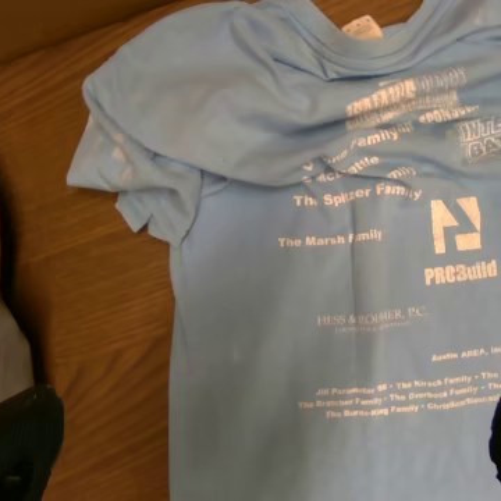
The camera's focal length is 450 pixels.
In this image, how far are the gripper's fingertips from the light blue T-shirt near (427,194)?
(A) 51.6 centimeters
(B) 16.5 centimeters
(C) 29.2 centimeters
(C)
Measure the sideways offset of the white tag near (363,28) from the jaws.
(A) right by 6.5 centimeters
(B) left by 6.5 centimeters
(A)
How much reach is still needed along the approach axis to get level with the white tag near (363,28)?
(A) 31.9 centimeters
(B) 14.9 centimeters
(A)
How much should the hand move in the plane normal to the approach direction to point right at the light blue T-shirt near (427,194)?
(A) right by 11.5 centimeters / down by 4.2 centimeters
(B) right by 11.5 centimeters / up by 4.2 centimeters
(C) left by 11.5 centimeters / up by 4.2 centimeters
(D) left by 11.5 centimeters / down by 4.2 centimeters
(A)
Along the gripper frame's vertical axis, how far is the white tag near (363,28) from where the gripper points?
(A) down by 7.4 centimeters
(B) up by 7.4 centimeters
(B)
